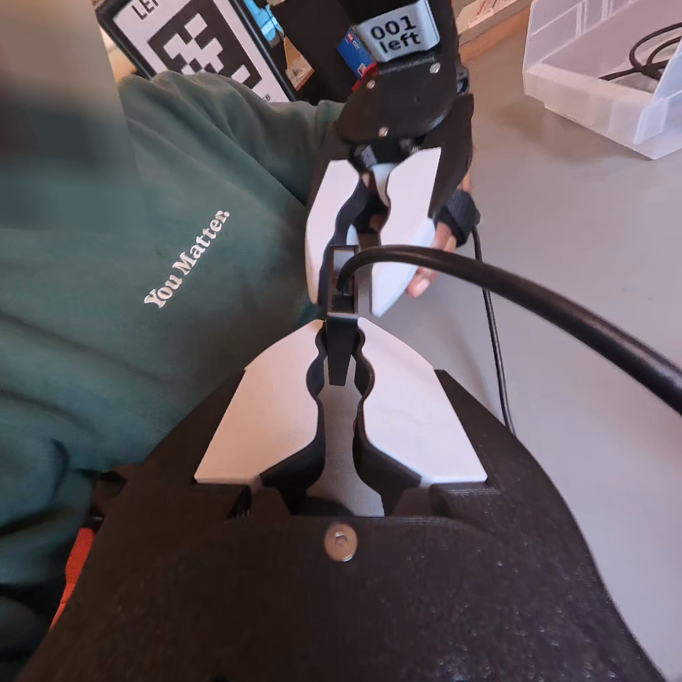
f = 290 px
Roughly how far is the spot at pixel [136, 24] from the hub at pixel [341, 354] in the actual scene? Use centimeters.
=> 77.5 cm
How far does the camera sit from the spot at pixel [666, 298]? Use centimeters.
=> 17.8 cm
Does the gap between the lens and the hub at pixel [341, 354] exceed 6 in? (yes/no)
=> no
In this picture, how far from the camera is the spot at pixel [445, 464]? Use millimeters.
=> 66 mm
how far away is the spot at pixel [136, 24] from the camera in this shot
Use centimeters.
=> 50.7 cm
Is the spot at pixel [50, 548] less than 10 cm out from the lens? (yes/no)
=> no
